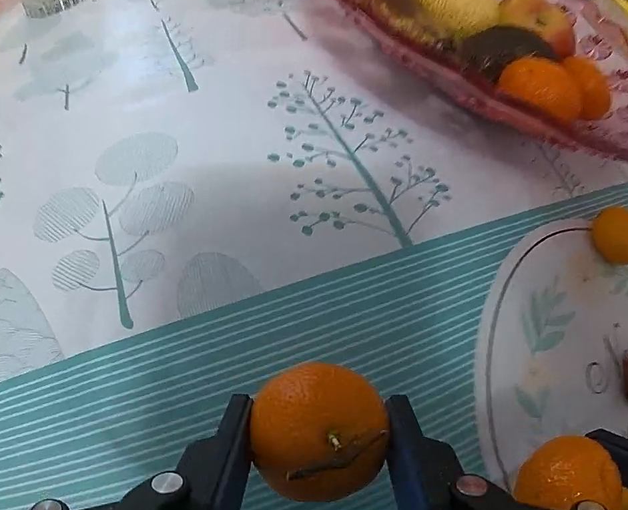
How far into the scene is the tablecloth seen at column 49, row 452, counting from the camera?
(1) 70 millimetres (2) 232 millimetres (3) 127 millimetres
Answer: (3) 127 millimetres
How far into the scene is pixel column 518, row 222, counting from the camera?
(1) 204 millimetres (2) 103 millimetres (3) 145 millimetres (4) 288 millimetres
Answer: (1) 204 millimetres
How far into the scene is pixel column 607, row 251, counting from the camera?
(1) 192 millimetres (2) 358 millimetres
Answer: (1) 192 millimetres
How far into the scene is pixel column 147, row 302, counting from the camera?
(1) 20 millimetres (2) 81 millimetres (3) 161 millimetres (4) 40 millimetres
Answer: (3) 161 millimetres
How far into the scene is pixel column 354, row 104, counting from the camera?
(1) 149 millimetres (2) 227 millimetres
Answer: (2) 227 millimetres
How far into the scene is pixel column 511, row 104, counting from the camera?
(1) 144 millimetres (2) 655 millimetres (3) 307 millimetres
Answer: (1) 144 millimetres
